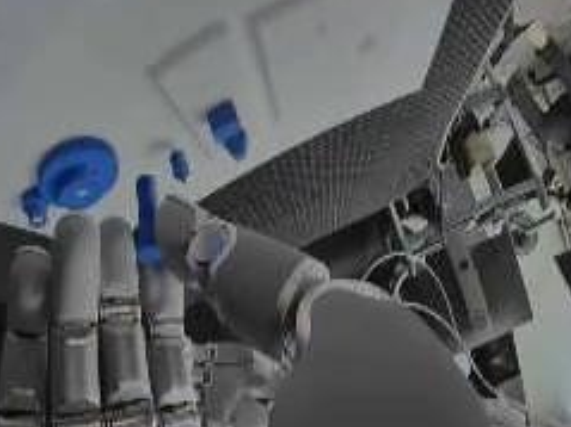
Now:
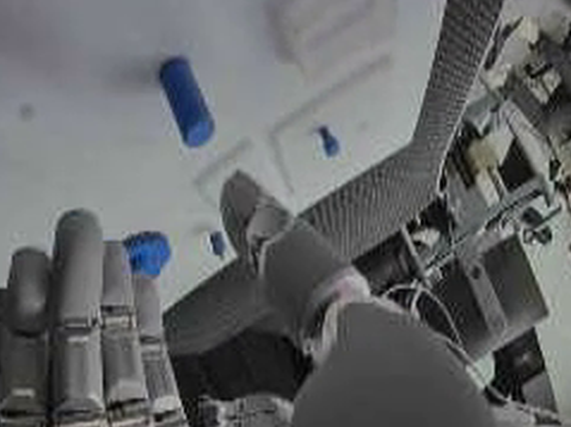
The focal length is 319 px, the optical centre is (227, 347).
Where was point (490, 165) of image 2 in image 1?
[486, 161]
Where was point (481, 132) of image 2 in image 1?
[481, 124]
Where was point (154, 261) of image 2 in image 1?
[95, 179]
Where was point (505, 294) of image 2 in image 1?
[491, 292]
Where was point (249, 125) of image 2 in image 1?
[223, 1]
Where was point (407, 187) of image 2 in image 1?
[406, 150]
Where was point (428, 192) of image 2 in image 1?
[430, 160]
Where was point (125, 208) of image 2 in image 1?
[56, 97]
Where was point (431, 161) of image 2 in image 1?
[437, 124]
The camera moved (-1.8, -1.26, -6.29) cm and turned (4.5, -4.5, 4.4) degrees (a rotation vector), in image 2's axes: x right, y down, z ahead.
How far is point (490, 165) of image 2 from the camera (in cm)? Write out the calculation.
In image 1: (486, 161)
Lens distortion: too large to triangulate
Estimated depth ≈ 103.9 cm
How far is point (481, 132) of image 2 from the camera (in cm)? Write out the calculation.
In image 1: (481, 124)
Lens distortion: too large to triangulate
Estimated depth ≈ 99.0 cm
